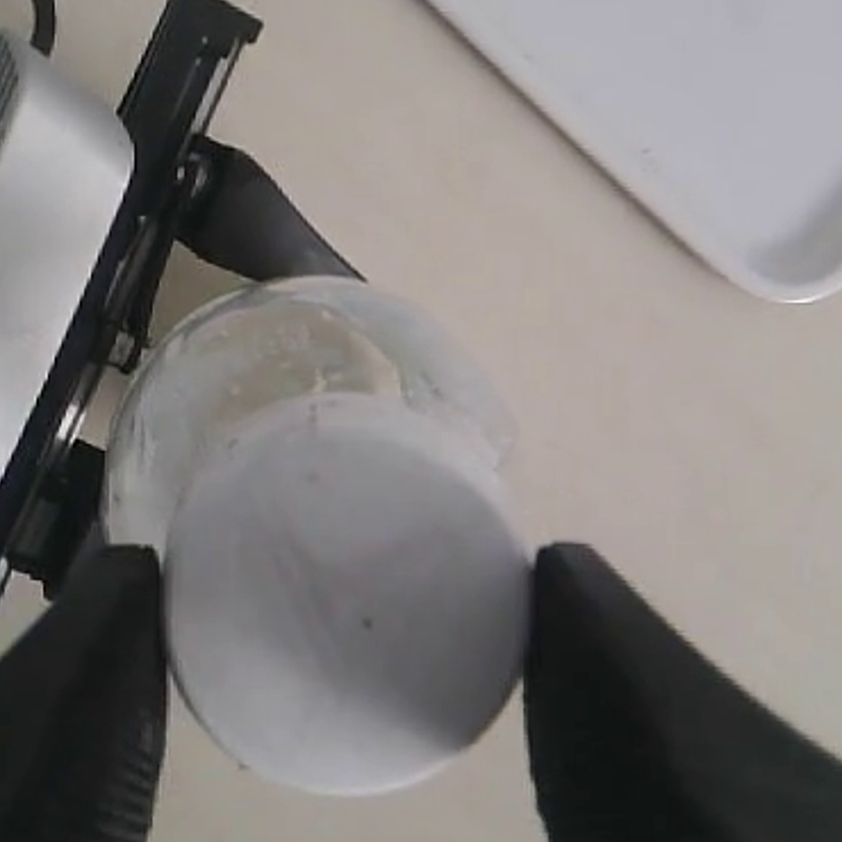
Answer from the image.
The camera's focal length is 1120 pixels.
How wide should I open the fingers to get around the round white bottle cap near 351,560? Round it. Reply in plain English.
About 0.03 m across.
What's farther from the viewpoint: the round white bottle cap near 351,560 or the white tray near 772,14? Reply in plain English.
It would be the white tray.
How far would I have to move to get from the round white bottle cap near 351,560 to the white tray near 772,14 in a straight line? Round it. Reply in plain English.
Estimated: 0.32 m.
